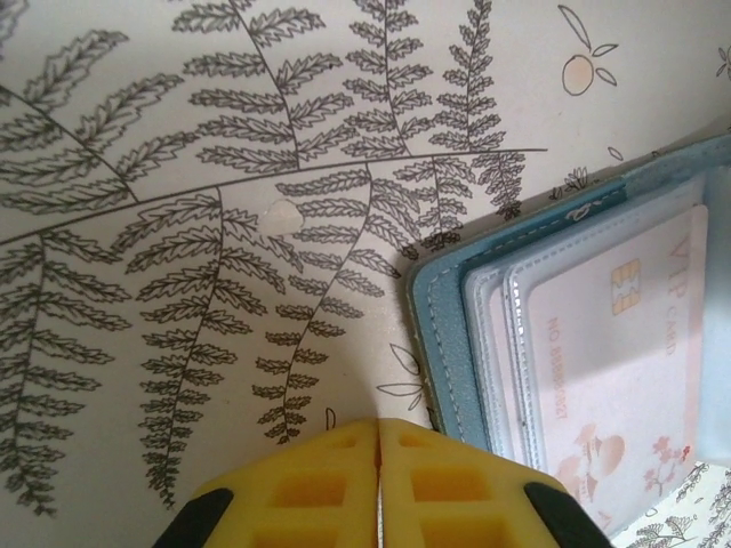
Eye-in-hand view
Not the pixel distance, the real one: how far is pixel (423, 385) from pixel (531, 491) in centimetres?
3.7
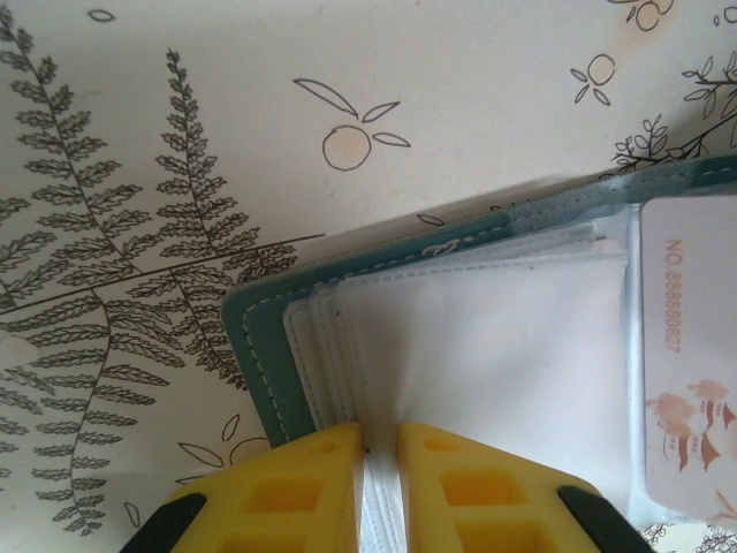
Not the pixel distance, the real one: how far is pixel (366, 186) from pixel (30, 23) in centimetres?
5.5
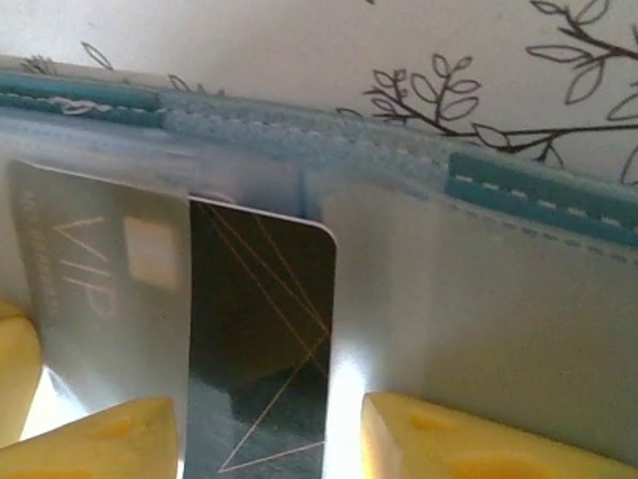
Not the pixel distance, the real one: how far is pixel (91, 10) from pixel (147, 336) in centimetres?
5.0
